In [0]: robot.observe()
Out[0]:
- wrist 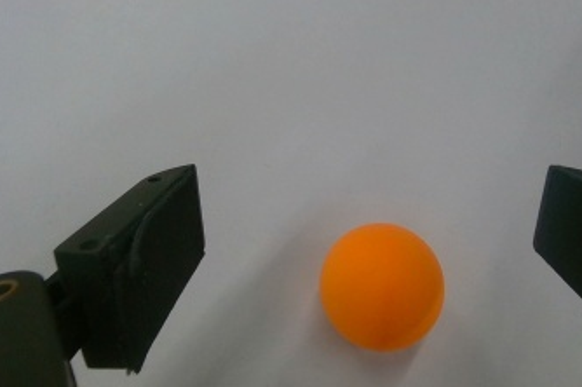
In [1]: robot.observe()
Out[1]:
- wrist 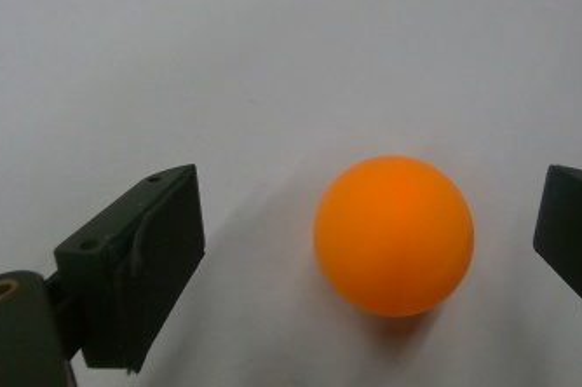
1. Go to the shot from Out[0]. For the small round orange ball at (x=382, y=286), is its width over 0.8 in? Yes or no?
Yes
